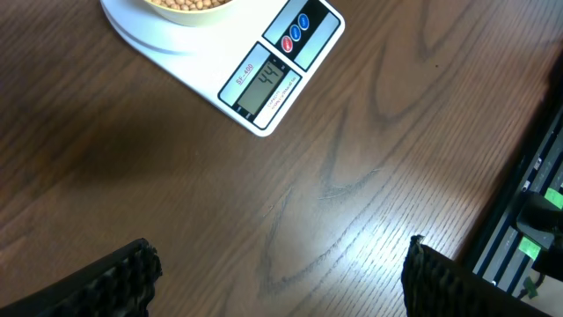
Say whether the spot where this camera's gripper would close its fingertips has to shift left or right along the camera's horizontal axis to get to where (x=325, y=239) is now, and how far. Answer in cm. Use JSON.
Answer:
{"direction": "right", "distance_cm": 4.4}

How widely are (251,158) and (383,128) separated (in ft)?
0.48

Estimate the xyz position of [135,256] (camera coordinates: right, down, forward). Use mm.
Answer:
(-47, 31, 90)

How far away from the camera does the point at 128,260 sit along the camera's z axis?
0.09 metres

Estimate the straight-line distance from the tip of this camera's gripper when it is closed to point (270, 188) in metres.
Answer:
0.20

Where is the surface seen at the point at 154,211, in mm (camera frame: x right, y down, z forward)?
(-125, 51, 274)

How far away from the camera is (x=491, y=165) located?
325mm

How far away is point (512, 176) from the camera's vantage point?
1.041ft

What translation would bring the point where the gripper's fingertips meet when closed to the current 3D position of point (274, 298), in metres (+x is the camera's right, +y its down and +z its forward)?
(-0.009, 0.106, 0.190)

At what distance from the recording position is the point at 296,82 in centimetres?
28.3

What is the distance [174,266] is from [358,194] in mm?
198

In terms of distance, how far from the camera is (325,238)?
295 millimetres

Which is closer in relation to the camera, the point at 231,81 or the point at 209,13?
the point at 209,13

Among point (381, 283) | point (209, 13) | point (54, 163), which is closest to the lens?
point (209, 13)

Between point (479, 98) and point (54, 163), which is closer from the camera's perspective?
point (54, 163)

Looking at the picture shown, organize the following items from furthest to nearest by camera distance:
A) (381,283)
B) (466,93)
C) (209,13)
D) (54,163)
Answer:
(466,93) → (381,283) → (54,163) → (209,13)

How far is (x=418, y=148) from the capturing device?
0.31m

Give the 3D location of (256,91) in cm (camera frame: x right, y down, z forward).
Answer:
(-2.6, -6.5, 27.4)

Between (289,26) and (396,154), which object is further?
(396,154)

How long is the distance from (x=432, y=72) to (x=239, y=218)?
266 millimetres

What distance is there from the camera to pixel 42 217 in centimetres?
26.0

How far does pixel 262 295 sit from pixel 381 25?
31.4 cm

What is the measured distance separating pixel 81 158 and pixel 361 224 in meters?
0.28

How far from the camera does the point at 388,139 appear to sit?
0.31 m

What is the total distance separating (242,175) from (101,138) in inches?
5.44

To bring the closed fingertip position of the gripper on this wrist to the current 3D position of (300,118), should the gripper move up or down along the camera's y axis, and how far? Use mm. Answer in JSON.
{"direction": "up", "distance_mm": 76}

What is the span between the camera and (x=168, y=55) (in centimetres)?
26.1
